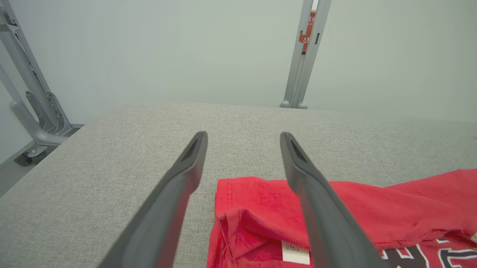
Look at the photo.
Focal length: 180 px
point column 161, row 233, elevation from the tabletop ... 0.140 m
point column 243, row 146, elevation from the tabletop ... 0.000 m
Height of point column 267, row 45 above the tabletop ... 0.067 m
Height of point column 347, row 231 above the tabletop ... 0.144 m
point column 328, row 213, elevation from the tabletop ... 0.142 m
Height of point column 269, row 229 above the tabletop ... 0.039 m
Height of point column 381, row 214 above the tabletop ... 0.017 m
